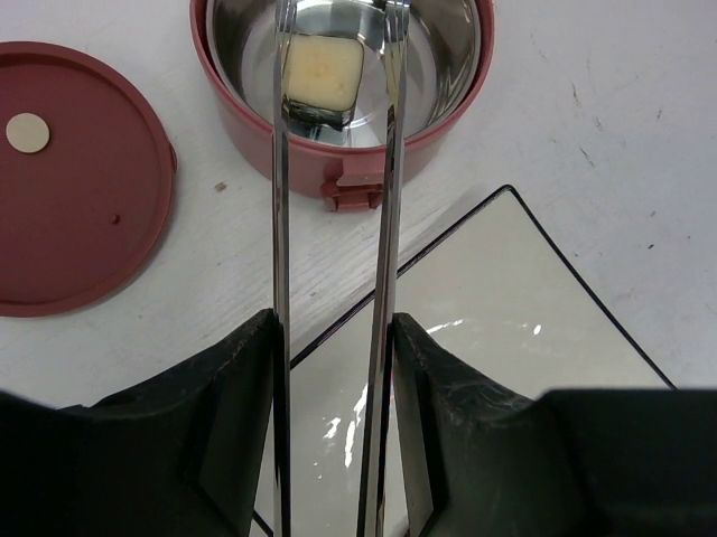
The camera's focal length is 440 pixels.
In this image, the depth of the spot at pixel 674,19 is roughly 11.9 in.
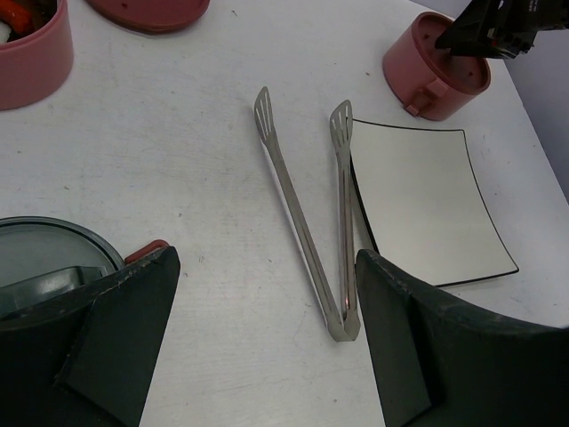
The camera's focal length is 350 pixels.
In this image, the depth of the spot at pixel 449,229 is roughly 17.4 in.
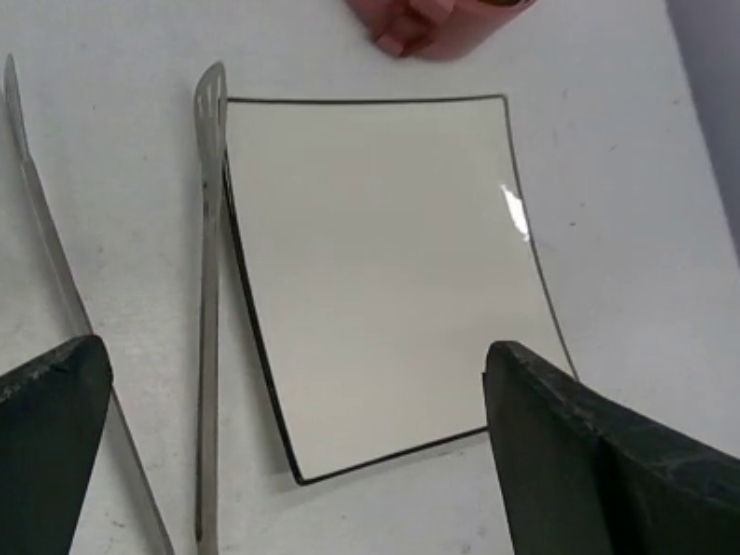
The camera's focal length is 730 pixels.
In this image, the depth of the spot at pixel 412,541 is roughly 16.8 in.
